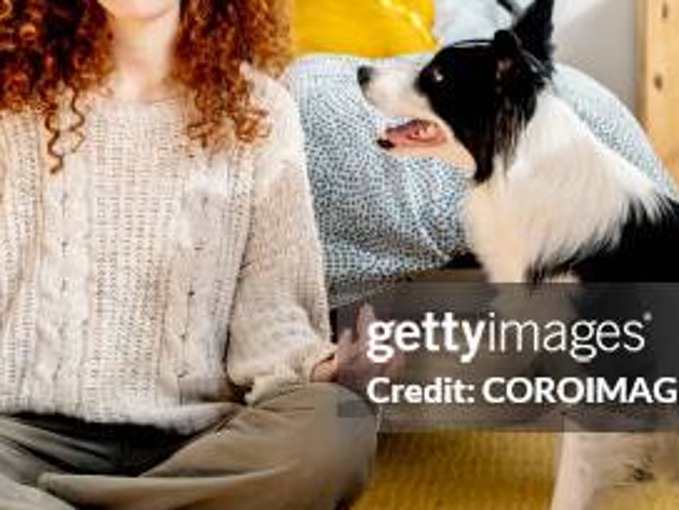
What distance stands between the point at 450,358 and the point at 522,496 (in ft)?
2.98

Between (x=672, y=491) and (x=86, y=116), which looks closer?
(x=86, y=116)

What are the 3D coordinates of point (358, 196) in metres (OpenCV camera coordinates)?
(0.02, -0.08, 2.26)

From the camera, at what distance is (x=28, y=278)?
5.79ft

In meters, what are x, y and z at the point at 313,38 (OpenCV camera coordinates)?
(-0.06, -0.46, 3.56)

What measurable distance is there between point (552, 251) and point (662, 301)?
124 mm

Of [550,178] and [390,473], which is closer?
[550,178]

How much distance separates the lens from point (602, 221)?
1.71 metres

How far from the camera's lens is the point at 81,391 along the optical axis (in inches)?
68.9

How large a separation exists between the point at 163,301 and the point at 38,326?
5.3 inches

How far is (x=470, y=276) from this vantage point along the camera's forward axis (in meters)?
2.47

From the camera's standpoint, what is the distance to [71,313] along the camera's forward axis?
5.76 feet

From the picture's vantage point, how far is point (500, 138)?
66.7 inches

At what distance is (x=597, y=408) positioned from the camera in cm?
167

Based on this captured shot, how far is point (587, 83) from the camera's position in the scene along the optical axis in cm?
258

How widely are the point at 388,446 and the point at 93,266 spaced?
94 cm

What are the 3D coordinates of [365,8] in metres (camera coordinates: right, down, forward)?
(0.06, -0.53, 3.62)

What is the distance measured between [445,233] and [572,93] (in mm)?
291

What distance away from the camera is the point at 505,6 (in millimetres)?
3950

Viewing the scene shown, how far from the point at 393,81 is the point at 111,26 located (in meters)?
0.33

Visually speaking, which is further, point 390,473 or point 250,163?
point 390,473
